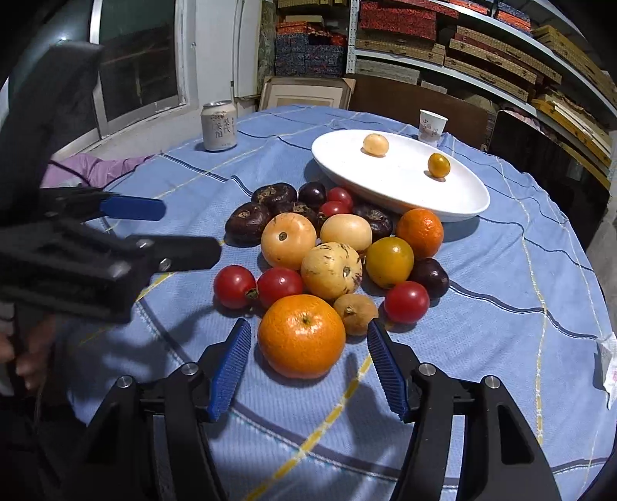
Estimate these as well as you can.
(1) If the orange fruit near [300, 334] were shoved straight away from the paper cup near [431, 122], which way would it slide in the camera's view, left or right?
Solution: left
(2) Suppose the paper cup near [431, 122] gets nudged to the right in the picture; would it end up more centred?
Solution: no
